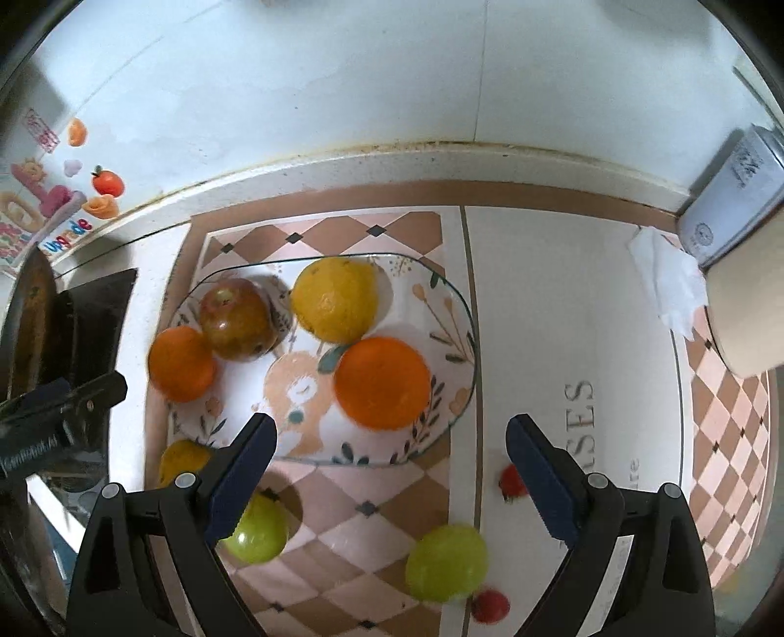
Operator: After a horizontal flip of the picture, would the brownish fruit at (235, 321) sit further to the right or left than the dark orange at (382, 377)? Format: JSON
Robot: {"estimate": "right"}
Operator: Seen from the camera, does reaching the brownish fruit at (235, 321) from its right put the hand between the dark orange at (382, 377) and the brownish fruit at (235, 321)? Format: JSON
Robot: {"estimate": "yes"}
